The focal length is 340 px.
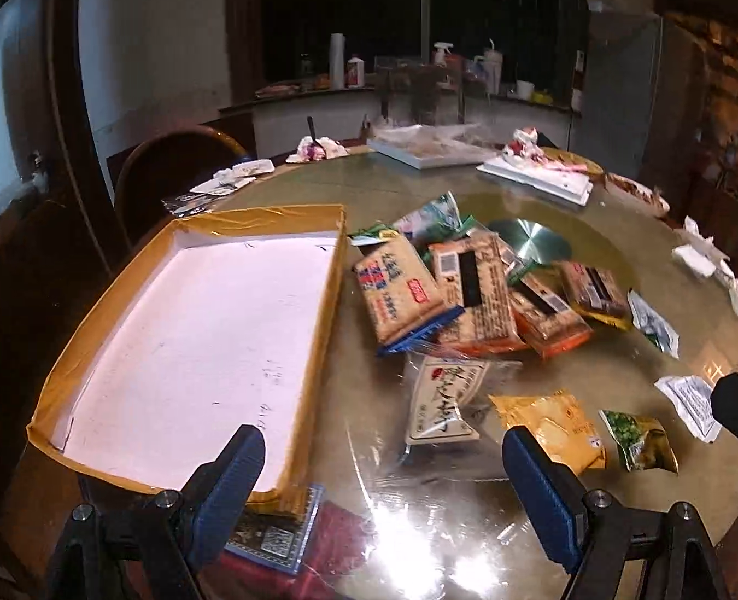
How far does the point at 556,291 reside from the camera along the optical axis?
0.875ft

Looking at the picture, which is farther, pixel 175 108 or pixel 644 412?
pixel 175 108

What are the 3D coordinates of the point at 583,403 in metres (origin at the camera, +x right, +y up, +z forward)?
(0.146, -0.067, 0.188)

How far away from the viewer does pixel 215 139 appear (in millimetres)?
1333

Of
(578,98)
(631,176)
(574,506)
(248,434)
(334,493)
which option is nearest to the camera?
(574,506)

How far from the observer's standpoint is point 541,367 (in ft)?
0.713

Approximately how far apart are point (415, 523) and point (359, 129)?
1.633m

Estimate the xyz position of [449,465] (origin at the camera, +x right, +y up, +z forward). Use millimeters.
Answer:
(44, -90, 166)

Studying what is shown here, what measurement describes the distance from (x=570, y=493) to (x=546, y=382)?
165mm

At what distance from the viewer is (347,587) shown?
112 millimetres

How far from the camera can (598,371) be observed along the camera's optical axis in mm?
207

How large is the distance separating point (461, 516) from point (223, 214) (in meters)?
0.369

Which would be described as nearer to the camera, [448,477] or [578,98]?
[448,477]

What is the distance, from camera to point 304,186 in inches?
23.59

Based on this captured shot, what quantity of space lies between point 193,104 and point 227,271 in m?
1.450

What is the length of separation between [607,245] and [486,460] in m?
0.358

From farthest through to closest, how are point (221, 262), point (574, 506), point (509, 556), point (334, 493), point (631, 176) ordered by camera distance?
1. point (631, 176)
2. point (221, 262)
3. point (334, 493)
4. point (509, 556)
5. point (574, 506)

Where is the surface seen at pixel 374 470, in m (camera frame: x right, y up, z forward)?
(0.003, -0.092, 0.167)

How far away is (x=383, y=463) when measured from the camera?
0.170 m

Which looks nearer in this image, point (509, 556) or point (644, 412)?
point (509, 556)

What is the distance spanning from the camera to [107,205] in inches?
47.12

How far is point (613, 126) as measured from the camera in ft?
3.979

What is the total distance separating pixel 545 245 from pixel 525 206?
0.146 meters
